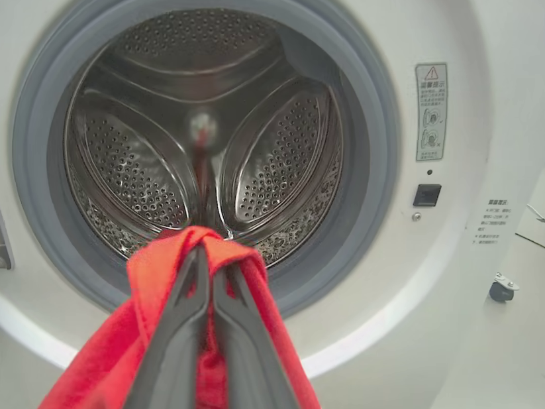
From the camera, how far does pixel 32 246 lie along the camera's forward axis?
250mm

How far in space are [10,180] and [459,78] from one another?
36.2 cm

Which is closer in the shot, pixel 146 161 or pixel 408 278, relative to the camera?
pixel 408 278

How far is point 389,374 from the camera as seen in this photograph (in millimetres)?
371

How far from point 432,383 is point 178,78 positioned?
21.70 inches

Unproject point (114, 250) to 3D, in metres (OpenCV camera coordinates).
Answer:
(-0.172, 0.051, 0.327)

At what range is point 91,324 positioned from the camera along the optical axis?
28.9 cm

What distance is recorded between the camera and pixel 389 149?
0.933 feet

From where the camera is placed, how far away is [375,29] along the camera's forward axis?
9.82 inches

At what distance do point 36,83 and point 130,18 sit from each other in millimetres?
83

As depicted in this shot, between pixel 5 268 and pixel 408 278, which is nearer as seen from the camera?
pixel 5 268

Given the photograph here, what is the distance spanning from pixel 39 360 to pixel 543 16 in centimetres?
49.9

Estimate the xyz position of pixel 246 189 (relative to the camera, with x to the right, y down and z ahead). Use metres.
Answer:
(-0.051, -0.026, 0.613)

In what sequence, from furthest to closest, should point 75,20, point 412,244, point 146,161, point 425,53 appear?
point 146,161
point 412,244
point 425,53
point 75,20

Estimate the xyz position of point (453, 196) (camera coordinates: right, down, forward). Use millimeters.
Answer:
(158, -6, 312)

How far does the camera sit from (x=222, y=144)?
0.591m

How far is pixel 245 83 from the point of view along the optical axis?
526mm

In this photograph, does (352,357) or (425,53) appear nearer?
(425,53)

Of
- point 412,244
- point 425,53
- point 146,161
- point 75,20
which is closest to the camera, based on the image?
point 75,20

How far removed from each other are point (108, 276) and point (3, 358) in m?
0.132

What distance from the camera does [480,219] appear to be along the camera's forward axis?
0.312m

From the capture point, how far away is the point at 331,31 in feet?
0.784

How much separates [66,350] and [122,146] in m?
0.390
